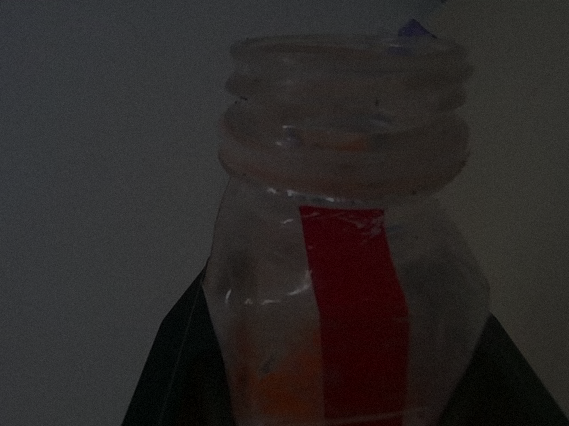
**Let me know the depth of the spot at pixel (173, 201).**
About 52.7 centimetres

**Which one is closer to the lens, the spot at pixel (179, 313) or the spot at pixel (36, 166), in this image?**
The spot at pixel (179, 313)

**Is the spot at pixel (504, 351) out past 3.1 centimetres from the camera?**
Yes

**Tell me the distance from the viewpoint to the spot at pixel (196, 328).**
About 6.6 centimetres

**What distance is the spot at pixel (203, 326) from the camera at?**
About 6.7 centimetres

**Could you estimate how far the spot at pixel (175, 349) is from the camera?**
About 6.2 centimetres

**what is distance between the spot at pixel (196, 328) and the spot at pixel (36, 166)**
About 51.6 centimetres

